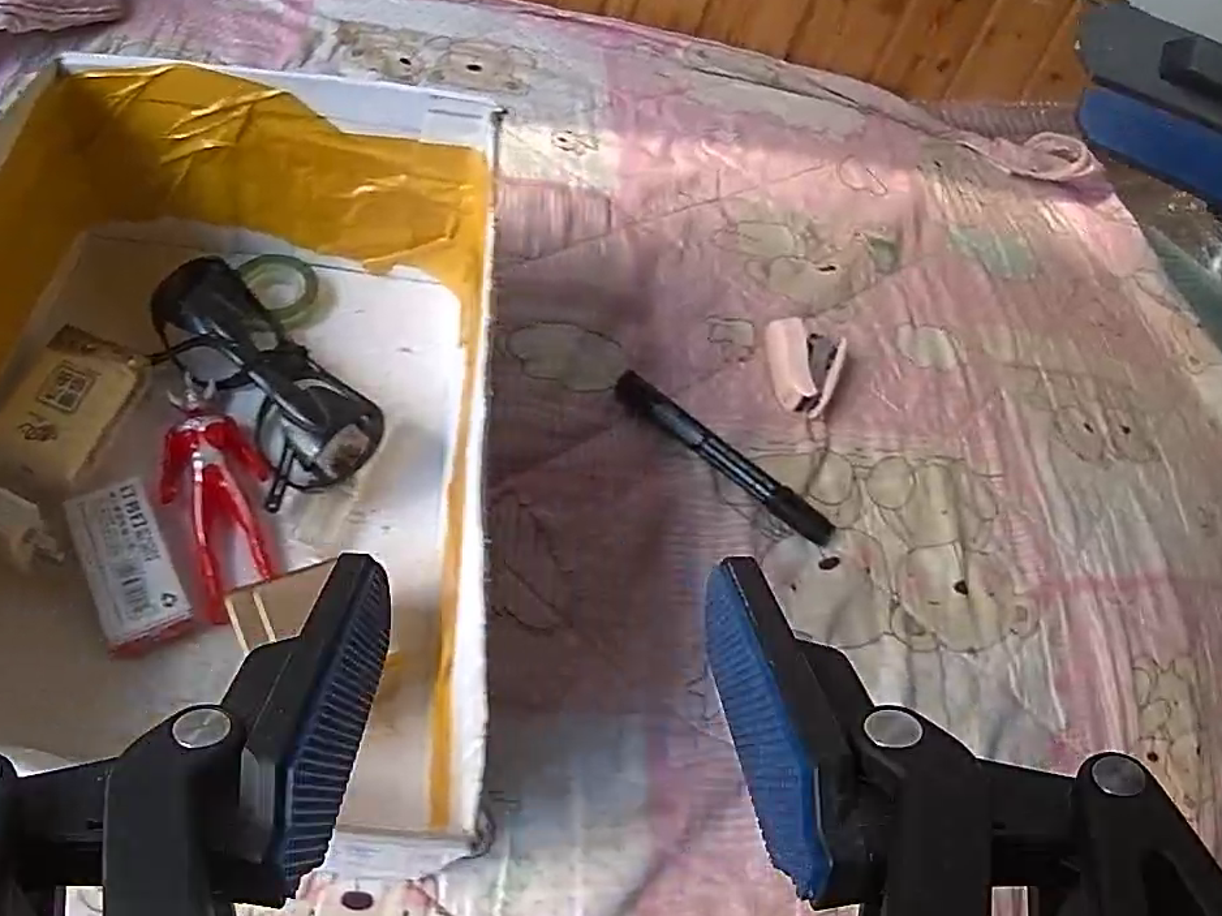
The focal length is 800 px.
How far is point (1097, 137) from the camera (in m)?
0.167
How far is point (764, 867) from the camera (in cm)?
27.2
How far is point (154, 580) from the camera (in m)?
0.281
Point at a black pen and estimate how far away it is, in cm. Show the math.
Pixel: (723, 455)
Endpoints: (618, 380), (830, 538)
Apparent span = √((830 - 618)² + (538 - 380)²) = 264 px
Real span ≈ 13.6 cm
Distance from the camera = focal length × real span / apparent span = 800 × 13.6 / 264 = 41.2 cm
